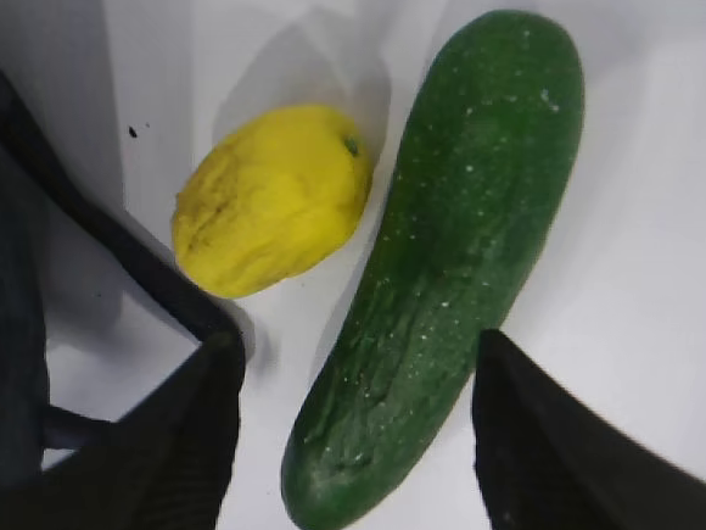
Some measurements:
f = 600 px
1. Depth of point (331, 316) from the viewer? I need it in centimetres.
24.5 centimetres
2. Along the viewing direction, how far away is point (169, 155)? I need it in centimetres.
25.2 centimetres
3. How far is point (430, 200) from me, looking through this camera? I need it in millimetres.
174 millimetres
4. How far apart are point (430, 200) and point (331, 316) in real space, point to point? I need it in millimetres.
87 millimetres
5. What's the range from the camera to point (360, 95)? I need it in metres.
0.213 metres
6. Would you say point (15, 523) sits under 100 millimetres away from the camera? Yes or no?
yes
